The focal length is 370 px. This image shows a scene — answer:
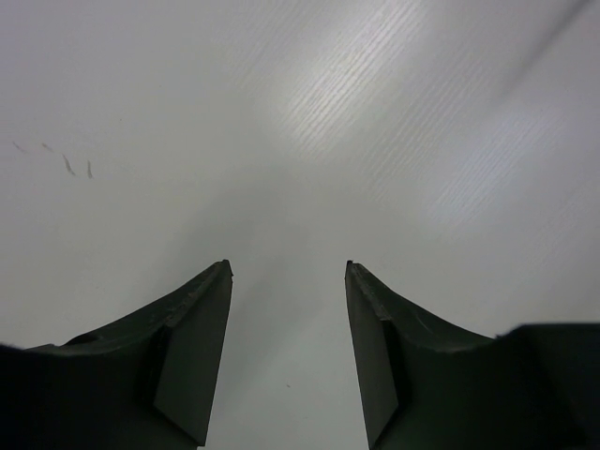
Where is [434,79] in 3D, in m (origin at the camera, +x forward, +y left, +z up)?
(0.303, -0.109, 0.122)

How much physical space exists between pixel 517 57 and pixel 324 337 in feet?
0.96

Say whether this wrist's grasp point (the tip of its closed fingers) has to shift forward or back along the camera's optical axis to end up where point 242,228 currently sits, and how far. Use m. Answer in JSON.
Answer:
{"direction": "forward", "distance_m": 0.167}

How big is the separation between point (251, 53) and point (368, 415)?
274 mm

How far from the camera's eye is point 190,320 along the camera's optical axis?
0.10m

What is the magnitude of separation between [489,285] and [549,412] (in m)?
0.34

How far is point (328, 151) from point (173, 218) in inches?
5.62

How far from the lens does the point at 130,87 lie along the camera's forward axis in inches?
11.46

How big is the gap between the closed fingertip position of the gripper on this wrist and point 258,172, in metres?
0.17

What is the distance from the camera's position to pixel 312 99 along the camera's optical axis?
0.30 m

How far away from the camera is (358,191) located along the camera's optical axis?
1.037 feet

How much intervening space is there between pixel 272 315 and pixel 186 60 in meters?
0.23

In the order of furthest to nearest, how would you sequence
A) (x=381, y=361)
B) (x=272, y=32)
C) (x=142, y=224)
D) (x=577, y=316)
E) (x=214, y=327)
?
1. (x=577, y=316)
2. (x=142, y=224)
3. (x=272, y=32)
4. (x=214, y=327)
5. (x=381, y=361)

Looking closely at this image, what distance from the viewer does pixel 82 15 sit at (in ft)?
0.92

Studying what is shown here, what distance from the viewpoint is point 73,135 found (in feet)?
0.97

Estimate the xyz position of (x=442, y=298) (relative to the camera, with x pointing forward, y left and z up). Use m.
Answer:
(0.338, -0.129, -0.068)

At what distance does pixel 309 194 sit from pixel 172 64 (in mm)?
152

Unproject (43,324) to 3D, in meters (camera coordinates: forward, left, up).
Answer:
(0.321, 0.230, -0.088)

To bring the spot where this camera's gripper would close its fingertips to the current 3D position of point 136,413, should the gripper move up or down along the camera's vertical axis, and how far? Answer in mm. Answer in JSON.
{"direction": "down", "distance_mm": 17}

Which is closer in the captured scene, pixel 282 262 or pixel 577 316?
pixel 282 262

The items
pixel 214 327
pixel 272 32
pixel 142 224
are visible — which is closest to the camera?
pixel 214 327

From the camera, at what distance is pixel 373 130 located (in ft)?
1.01

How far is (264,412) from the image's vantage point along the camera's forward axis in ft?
1.15

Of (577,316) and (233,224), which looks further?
(577,316)

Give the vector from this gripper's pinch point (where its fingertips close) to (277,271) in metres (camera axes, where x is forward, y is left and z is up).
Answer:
(0.175, 0.017, -0.022)

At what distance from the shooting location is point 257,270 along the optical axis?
1.061ft
